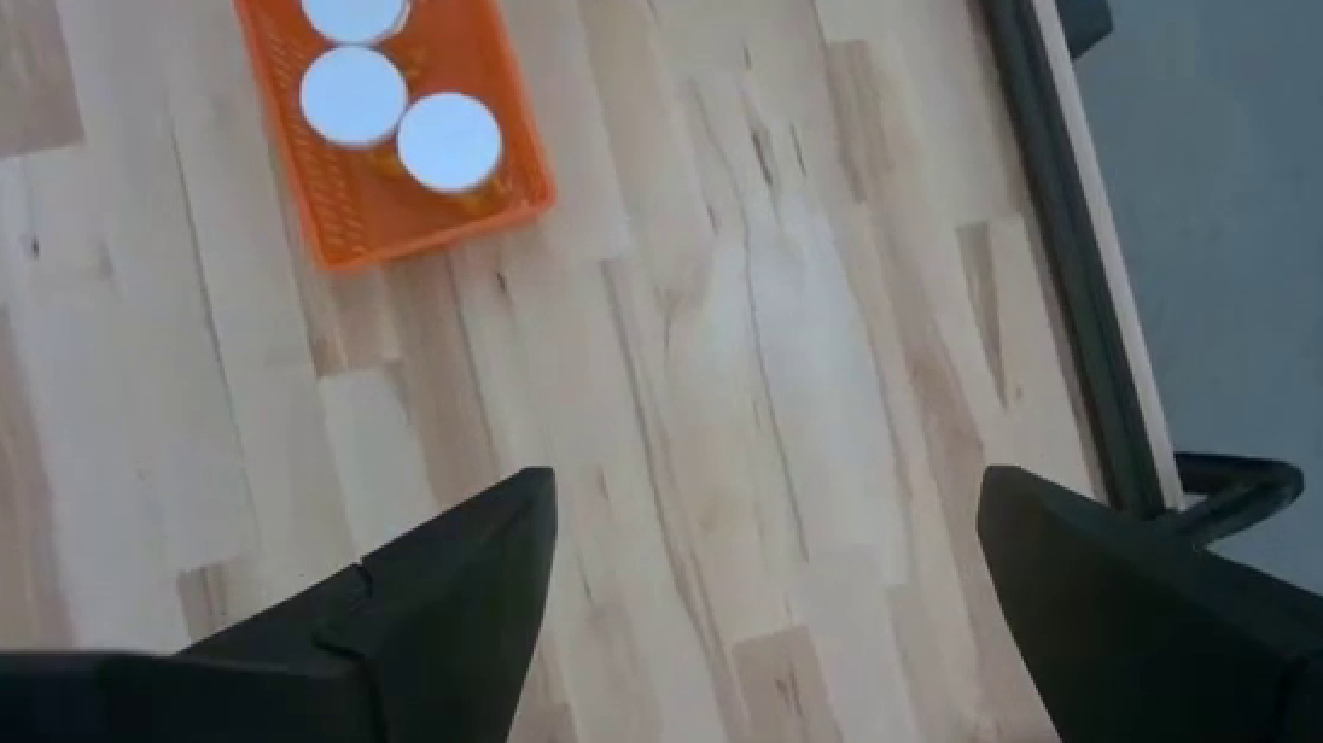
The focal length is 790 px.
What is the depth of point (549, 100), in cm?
42.3
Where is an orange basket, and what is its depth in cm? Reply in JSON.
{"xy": [372, 215], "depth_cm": 41.1}
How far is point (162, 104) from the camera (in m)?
0.404
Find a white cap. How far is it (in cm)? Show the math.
Position in the image: (447, 131)
Edges: (399, 142), (500, 142)
Size in the image = 500 - 399 = 101 px
Actual size: about 4.4 cm
Distance from the camera = focal length * actual size / size in the image = 790 * 4.4 / 101 = 34.4 cm
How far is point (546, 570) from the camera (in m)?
0.103
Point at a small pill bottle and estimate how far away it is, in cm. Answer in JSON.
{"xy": [358, 6], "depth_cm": 34.8}
